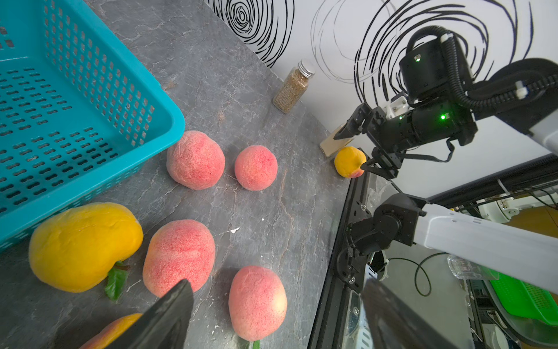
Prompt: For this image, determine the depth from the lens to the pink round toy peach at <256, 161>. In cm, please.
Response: 30.5 centimetres.

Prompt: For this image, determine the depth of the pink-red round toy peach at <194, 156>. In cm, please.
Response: 25.4 centimetres.

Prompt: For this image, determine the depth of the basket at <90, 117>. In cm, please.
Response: 26.4 centimetres.

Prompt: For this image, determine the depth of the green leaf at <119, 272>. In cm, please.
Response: 20.5 centimetres.

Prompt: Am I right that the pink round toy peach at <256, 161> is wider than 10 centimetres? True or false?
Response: False.

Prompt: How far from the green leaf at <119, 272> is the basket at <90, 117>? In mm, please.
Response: 200 millimetres.

